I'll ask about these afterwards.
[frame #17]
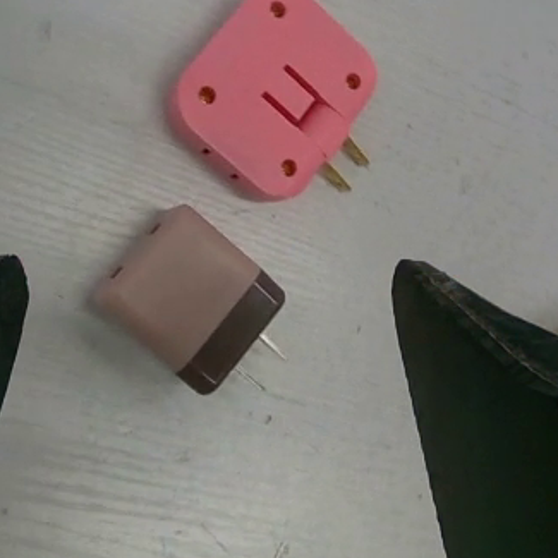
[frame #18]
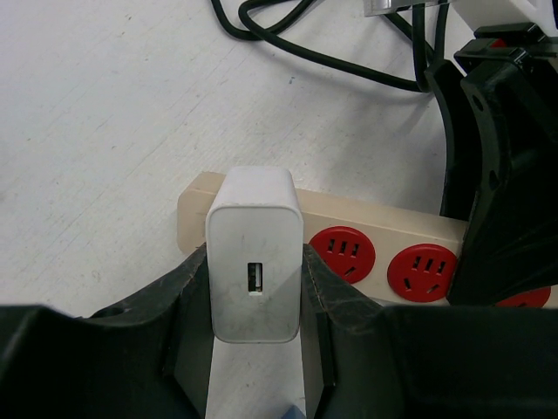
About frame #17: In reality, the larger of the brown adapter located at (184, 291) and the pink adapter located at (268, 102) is the pink adapter.
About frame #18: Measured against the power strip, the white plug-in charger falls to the left in the image.
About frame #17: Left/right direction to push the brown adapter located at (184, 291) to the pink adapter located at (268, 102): right.
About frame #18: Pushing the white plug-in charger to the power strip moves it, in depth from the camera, farther
